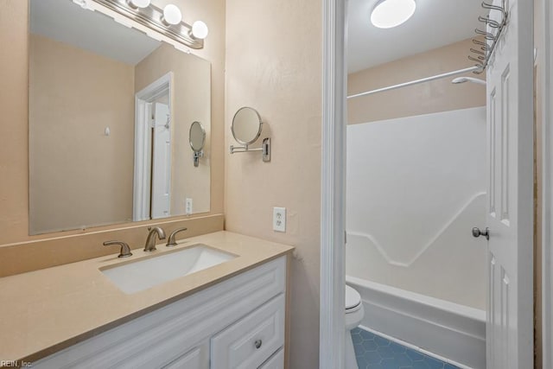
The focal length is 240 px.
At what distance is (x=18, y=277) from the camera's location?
2.52ft

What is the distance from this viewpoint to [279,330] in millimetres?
1048

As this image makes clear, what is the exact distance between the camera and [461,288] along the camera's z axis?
1.97 meters

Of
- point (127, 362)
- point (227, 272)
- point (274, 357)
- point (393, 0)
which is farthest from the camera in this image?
point (393, 0)

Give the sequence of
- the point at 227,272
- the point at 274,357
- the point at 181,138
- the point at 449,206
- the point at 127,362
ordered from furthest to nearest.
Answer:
the point at 449,206 > the point at 181,138 > the point at 274,357 > the point at 227,272 > the point at 127,362

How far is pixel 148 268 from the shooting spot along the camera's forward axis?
0.99 metres

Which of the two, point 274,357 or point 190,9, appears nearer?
point 274,357

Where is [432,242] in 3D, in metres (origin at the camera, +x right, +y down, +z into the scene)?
(1.37, 0.51, 2.11)

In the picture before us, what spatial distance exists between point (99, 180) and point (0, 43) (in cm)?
53

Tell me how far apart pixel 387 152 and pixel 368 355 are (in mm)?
1685

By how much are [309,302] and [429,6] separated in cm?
213

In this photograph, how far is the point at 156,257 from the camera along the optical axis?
3.36ft

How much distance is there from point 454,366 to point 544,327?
125 cm

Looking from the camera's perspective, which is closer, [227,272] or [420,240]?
[227,272]

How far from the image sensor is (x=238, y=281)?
86 centimetres

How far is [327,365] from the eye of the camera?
1.06 meters

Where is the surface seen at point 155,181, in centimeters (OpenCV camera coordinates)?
(-61, -1, 122)

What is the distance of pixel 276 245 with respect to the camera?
1171 millimetres

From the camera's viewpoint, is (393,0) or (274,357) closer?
(274,357)

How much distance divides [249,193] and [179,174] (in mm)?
398

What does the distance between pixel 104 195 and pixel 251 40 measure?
1.09 m

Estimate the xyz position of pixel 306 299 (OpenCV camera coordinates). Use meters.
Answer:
(0.14, 0.55, 1.14)

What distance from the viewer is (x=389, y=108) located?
8.03 feet
